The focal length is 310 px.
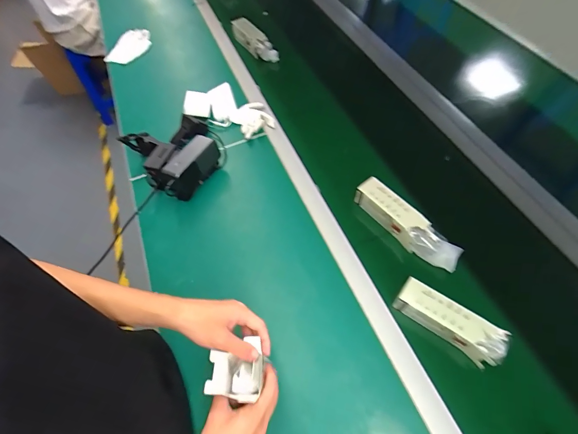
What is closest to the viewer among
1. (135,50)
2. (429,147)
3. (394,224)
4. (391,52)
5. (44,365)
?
(44,365)

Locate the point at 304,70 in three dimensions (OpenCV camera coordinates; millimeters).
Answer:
(48, -459, 961)

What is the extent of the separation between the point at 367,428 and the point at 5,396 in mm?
445

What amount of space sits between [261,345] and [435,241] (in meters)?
0.373

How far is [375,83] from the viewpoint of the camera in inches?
35.39

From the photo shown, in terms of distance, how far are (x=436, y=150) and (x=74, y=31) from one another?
1783mm

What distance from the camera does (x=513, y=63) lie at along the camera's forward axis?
1.016 metres

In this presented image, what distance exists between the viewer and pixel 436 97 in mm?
768

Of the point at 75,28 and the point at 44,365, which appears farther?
the point at 75,28

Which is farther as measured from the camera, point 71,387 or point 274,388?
point 274,388

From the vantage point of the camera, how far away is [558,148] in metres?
1.013

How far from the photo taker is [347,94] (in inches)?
40.45

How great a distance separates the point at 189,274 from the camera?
1.971 feet

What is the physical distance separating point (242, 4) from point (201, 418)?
1.355 metres

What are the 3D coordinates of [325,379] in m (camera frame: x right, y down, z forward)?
(0.061, 0.267, 0.503)

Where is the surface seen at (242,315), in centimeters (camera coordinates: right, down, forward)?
(-6.1, 12.9, 39.9)

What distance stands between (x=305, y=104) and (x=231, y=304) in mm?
646

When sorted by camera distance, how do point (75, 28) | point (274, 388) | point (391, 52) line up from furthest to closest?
1. point (75, 28)
2. point (391, 52)
3. point (274, 388)

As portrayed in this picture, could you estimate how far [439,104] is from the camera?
0.771 meters

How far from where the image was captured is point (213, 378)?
1.220 ft

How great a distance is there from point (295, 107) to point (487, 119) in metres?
0.805

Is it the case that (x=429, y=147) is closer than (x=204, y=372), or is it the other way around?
(x=204, y=372)

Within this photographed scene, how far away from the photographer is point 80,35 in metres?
1.524
